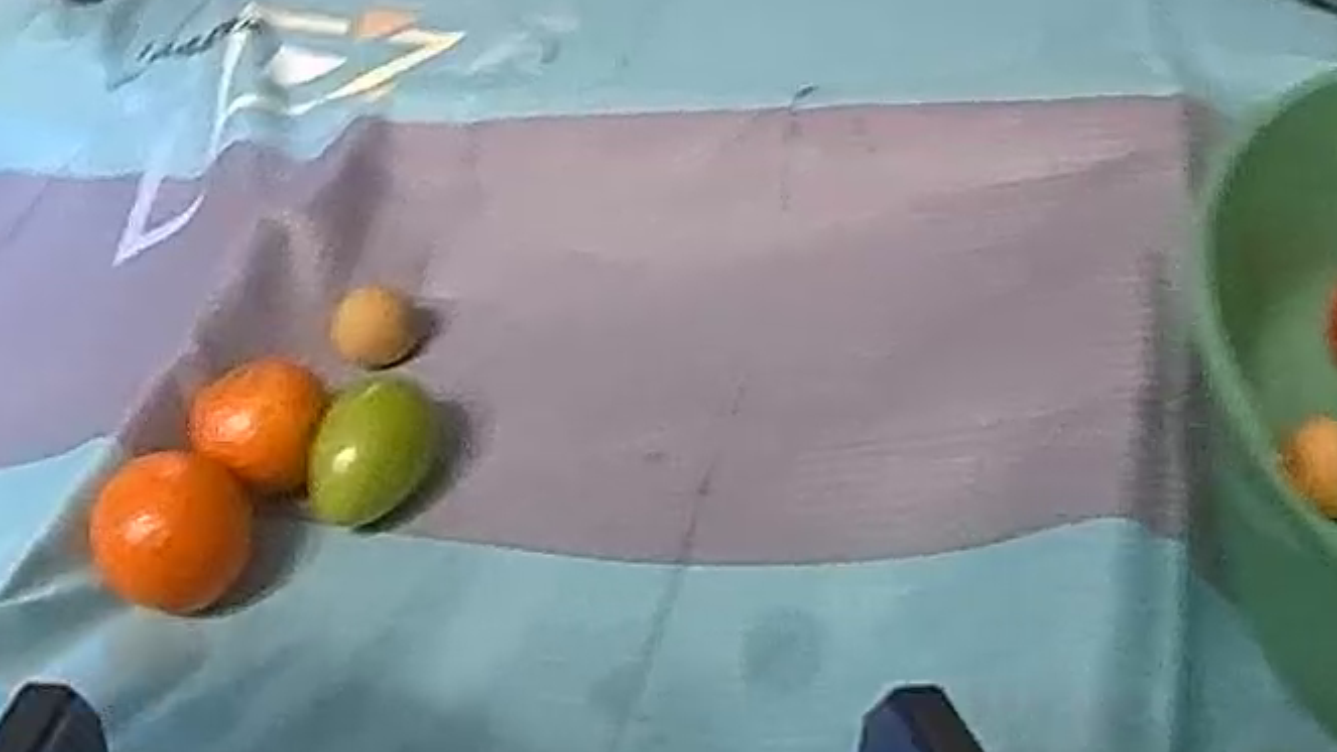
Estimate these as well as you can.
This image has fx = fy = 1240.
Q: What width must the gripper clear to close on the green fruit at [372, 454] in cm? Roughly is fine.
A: 3
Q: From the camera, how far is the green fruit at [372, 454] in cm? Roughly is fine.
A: 33
